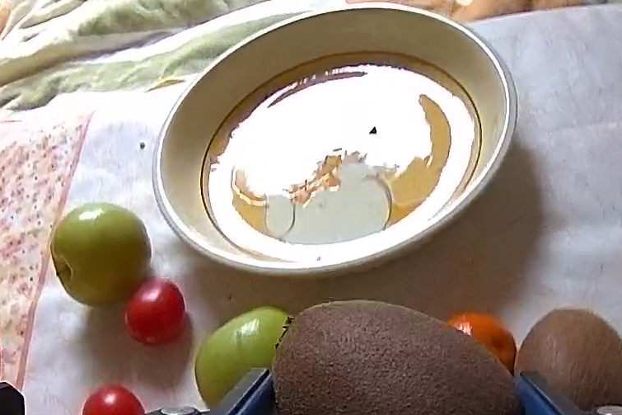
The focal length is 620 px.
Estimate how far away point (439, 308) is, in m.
0.281
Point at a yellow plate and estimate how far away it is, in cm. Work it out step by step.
Position in the image: (342, 133)
Edges: (154, 177), (516, 103)
Apparent span = √((516 - 154)² + (177 - 103)²) = 369 px
Physical span ≈ 19.4 cm
Distance = focal length × physical span / apparent span = 620 × 19.4 / 369 = 32.6 cm
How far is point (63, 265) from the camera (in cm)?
28.4
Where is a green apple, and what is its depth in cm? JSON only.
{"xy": [100, 241], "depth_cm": 28.4}
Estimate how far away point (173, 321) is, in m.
0.285
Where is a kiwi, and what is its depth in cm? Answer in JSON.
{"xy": [392, 405], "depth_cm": 11.5}
